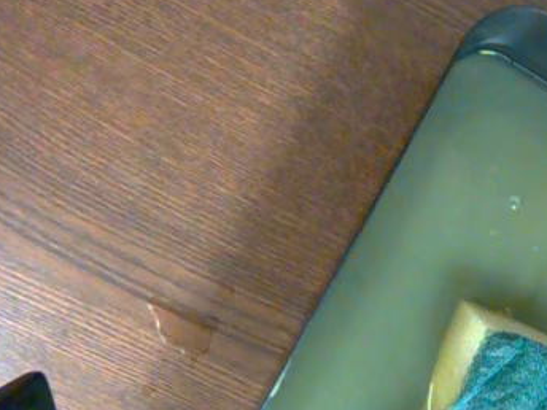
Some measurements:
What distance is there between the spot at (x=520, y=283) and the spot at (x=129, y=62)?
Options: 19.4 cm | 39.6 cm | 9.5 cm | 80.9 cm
19.4 cm
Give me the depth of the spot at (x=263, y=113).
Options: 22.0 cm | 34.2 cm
22.0 cm
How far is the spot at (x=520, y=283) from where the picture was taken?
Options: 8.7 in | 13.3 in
8.7 in
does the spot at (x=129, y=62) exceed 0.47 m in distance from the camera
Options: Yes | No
No
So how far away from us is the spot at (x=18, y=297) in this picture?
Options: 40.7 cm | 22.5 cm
22.5 cm
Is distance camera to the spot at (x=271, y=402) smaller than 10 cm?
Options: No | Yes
No
